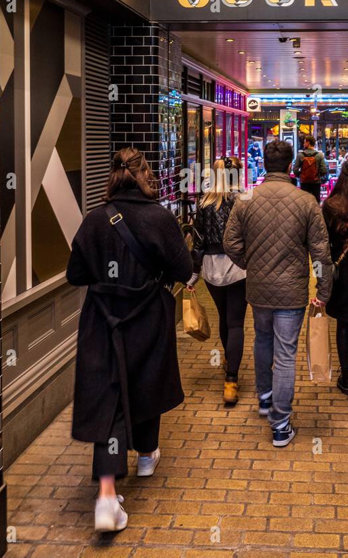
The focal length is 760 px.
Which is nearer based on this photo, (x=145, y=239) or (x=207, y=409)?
(x=145, y=239)

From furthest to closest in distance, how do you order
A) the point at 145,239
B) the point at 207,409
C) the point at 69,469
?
the point at 207,409 → the point at 69,469 → the point at 145,239

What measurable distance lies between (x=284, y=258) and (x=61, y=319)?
1925 millimetres

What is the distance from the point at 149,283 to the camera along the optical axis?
3.75 meters

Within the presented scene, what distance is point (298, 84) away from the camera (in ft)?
62.1

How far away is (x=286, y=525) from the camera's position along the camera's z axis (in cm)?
376

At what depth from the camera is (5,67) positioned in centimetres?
443

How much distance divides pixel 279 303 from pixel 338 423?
1.11m

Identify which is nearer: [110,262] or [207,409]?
[110,262]

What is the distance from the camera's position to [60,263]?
565cm

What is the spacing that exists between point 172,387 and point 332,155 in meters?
22.2

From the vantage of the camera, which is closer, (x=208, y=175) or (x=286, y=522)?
(x=286, y=522)

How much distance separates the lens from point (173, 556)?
3508 millimetres

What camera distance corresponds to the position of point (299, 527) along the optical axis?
374cm

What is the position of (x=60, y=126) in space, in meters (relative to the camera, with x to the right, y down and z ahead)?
(-0.83, -1.11, 5.49)

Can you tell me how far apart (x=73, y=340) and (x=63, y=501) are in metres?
1.87

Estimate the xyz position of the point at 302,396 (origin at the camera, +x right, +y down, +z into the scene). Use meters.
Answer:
(0.96, 0.87, 5.68)

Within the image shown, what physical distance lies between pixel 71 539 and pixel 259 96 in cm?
2216

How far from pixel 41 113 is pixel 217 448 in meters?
2.47

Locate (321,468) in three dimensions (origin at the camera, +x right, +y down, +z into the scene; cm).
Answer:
(85, 108, 440)

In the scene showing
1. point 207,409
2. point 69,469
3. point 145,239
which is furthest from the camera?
point 207,409

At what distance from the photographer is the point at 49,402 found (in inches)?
205

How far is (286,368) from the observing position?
4619mm
